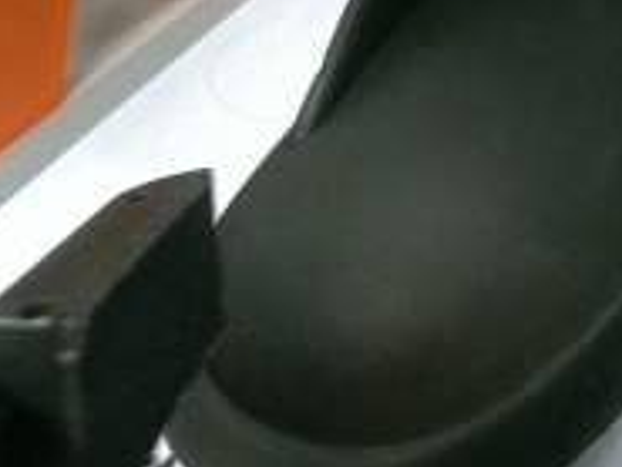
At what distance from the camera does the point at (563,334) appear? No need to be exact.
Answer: 11 cm
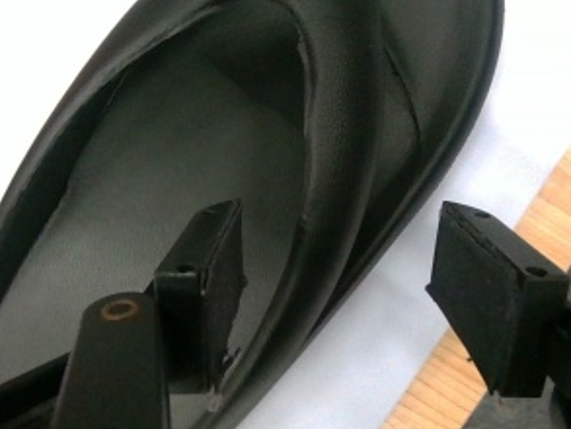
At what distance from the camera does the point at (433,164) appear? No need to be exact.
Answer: 15 cm
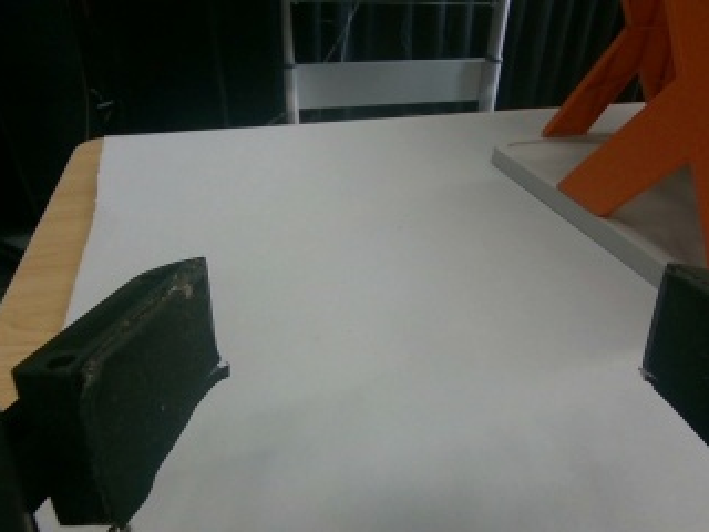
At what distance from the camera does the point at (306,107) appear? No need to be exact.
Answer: 190 cm
